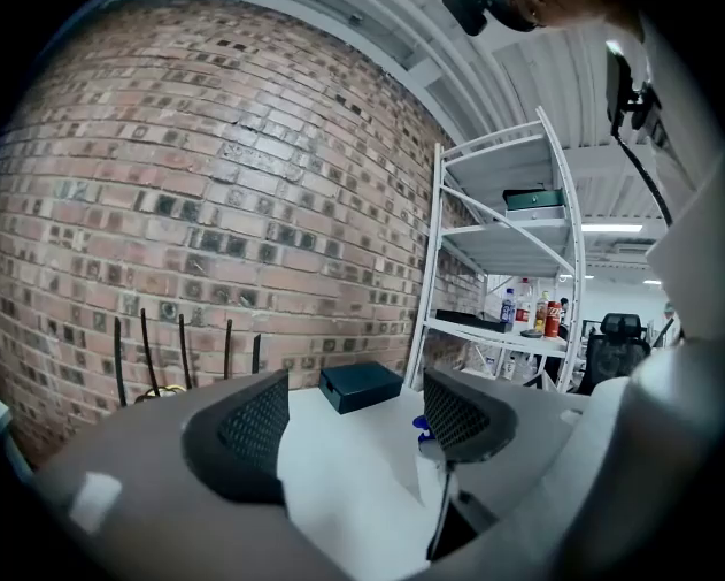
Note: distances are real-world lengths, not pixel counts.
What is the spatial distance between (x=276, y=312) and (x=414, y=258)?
0.602 metres

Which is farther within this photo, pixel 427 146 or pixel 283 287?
pixel 427 146

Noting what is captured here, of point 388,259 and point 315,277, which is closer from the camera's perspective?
point 315,277

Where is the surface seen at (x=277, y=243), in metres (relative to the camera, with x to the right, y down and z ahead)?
(-0.223, -0.123, 0.419)

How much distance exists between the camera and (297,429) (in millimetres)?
319

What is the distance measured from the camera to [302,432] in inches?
12.44

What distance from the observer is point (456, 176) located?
0.847 m

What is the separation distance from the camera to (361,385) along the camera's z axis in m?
0.460

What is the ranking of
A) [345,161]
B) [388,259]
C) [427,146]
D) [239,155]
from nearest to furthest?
[239,155]
[345,161]
[388,259]
[427,146]

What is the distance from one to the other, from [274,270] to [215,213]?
8.11 inches

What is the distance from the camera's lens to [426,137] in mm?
791

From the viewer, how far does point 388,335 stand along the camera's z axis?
70.2cm

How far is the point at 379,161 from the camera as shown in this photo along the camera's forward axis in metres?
0.596

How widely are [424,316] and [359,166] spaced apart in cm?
66.3

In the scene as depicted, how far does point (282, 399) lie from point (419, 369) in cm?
95.2

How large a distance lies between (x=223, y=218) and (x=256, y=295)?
20.8cm

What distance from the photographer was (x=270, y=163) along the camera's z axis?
37.5 centimetres

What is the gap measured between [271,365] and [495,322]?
755mm

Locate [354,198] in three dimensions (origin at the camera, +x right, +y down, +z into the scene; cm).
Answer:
(-2.7, -31.3, 54.6)

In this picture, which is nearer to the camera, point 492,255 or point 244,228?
point 244,228

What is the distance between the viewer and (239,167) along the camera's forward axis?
1.080 ft

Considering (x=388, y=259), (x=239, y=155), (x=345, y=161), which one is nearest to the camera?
(x=239, y=155)

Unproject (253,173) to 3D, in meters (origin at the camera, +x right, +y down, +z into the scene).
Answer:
(-0.283, -0.305, 0.353)
